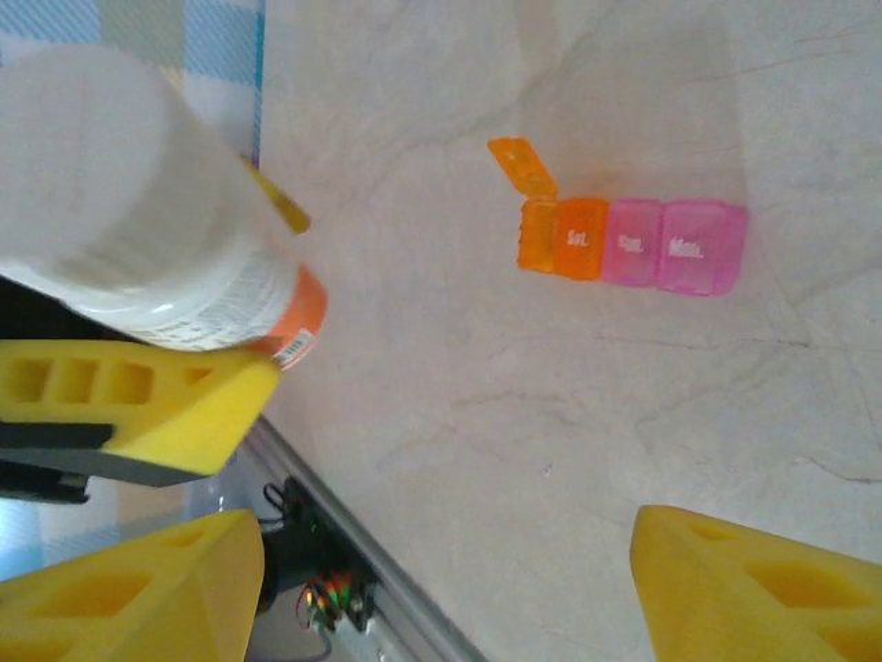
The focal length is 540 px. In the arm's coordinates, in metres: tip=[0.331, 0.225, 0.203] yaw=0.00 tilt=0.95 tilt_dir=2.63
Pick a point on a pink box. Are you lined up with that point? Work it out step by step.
Pink box: pixel (703, 231)
Going straight down, the gripper lands at: (818, 402)
Error right in the picture ~ -0.035 m
Error up in the picture ~ 0.069 m
Picture right, in the arm's axes = (cos(yaw), sin(yaw)) = (cos(0.00), sin(0.00)) = (1.000, 0.000)
Picture up, in the arm's axes = (-sin(yaw), cos(yaw)) = (0.000, 1.000)
Move = error right * picture right + error up * picture up = -0.035 * (1.000, 0.000) + 0.069 * (0.000, 1.000) = (-0.035, 0.069) m
Target = tip + move = (0.331, 0.225) + (-0.035, 0.069) = (0.296, 0.294) m
Distance to move = sqrt((-0.035)**2 + 0.069**2) = 0.077 m
Lined up (within 0.02 m)? 0.077 >= 0.02, so no
